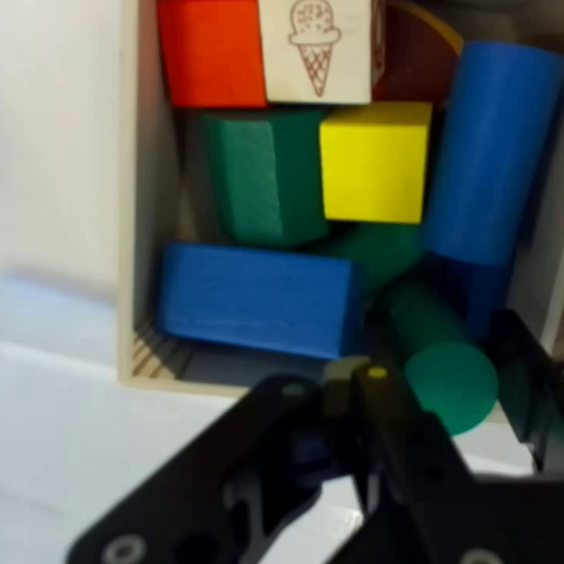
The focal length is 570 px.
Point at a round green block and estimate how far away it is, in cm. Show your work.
Position in the image: (381, 245)
Edges: (357, 225), (385, 285)
Apparent span = √((385 − 357)² + (285 − 225)²) = 66 px
Real span ≈ 2.1 cm
Depth = focal length × real span ÷ apparent span = 570 × 2.1 ÷ 66 = 18.1 cm
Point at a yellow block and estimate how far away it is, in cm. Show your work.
Position in the image: (374, 135)
Edges: (370, 220), (376, 102)
Apparent span = √((376 − 370)² + (220 − 102)²) = 118 px
Real span ≈ 3.3 cm
Depth = focal length × real span ÷ apparent span = 570 × 3.3 ÷ 118 = 15.9 cm
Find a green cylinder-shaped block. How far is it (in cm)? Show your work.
Position in the image: (262, 143)
Edges: (264, 111), (266, 246)
Apparent span = √((266 − 264)² + (246 − 111)²) = 135 px
Real span ≈ 3.8 cm
Depth = focal length × real span ÷ apparent span = 570 × 3.8 ÷ 135 = 16.0 cm
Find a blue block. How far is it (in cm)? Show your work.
Position in the image: (252, 298)
Edges: (160, 289), (360, 311)
Apparent span = √((360 − 160)² + (311 − 289)²) = 201 px
Real span ≈ 5.7 cm
Depth = focal length × real span ÷ apparent span = 570 × 5.7 ÷ 201 = 16.2 cm
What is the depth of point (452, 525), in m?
0.075
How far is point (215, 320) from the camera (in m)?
0.160
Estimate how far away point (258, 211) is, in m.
0.165
